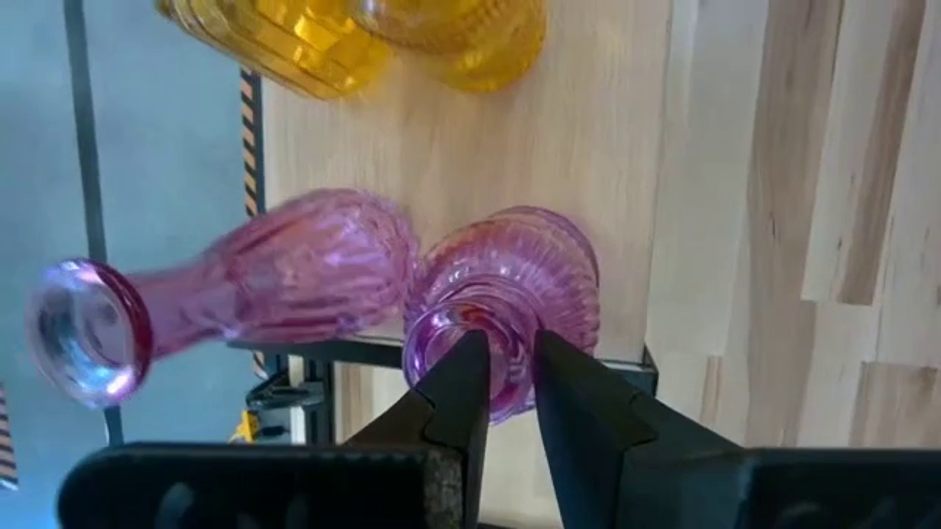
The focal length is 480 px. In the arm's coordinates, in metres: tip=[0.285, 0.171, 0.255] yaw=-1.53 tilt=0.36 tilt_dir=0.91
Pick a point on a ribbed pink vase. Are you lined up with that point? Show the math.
Ribbed pink vase: at (299, 279)
Where the gripper would land: (583, 253)
Error right in the picture ≈ -0.090 m
Error up in the picture ≈ 0.007 m, after correcting for the viewing angle (in raw pixels, the point is below the landing spot)
Picture right, in the arm's axes = (cos(yaw), sin(yaw)) = (cos(-1.53), sin(-1.53)) = (0.041, -0.999)
Picture up, in the arm's axes = (-sin(yaw), cos(yaw)) = (0.999, 0.041)
Move = error right × picture right + error up × picture up = -0.090 × (0.041, -0.999) + 0.007 × (0.999, 0.041) = (0.003, 0.090) m
Goal = tip + move = (0.285, 0.171) + (0.003, 0.090) = (0.288, 0.261) m
Length of the move = √(0.003² + 0.090²) = 0.090 m
Lined up (within 0.02 m)? 0.090 ≥ 0.02, so no
